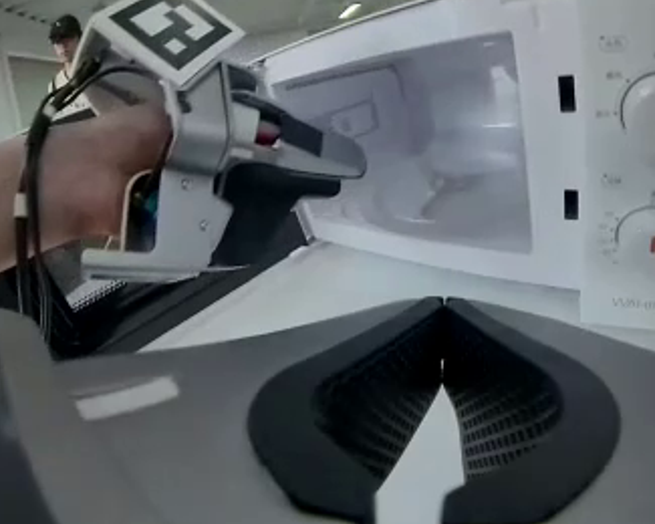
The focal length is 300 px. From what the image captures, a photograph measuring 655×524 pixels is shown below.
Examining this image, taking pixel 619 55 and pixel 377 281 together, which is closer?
pixel 619 55

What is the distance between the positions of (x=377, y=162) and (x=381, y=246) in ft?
0.645

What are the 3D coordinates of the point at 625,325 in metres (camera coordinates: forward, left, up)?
(0.151, -0.194, -0.062)

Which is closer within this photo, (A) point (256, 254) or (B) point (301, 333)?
(B) point (301, 333)

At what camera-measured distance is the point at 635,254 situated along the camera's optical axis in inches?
4.18

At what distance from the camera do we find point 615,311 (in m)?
0.150

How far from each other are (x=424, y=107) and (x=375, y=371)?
0.483 m

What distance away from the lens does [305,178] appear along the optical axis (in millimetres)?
184

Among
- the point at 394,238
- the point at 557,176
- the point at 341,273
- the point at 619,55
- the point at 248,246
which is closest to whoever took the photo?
the point at 619,55

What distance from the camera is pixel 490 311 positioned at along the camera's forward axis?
0.092 metres

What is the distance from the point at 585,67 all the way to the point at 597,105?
2.0cm

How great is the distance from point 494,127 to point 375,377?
433 mm

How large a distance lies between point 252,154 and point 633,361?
0.587 ft

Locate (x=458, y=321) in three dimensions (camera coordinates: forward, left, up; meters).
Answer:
(0.097, -0.041, -0.021)

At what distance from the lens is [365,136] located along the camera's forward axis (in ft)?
1.497

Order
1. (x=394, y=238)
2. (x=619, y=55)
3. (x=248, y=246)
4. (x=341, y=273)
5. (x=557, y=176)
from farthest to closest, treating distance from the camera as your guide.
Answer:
(x=341, y=273) → (x=394, y=238) → (x=248, y=246) → (x=557, y=176) → (x=619, y=55)

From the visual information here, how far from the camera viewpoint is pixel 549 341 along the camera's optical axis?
7.1cm

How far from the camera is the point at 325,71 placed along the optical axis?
0.247 m

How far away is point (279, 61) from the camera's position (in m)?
0.277

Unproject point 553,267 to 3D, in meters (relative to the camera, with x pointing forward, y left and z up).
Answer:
(0.192, -0.165, -0.014)

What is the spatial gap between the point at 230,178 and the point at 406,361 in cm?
13.0

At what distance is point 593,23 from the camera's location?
0.067 meters

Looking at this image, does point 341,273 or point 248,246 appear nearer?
point 248,246
